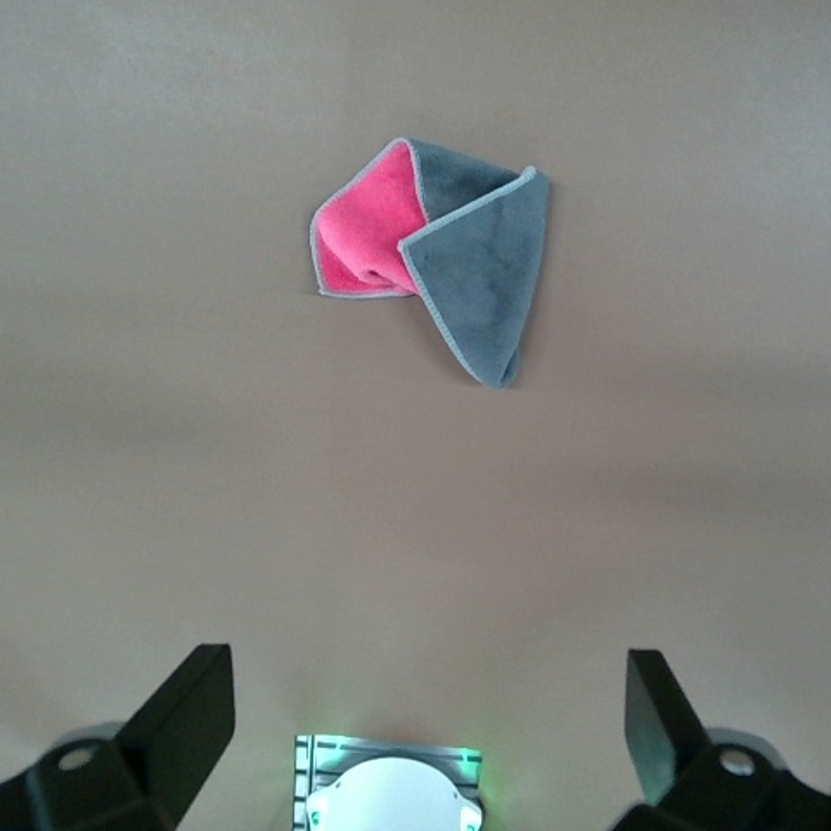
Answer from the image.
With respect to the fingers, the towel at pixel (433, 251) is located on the left.
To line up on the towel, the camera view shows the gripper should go up.
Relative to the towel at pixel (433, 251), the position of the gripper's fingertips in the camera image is lower.
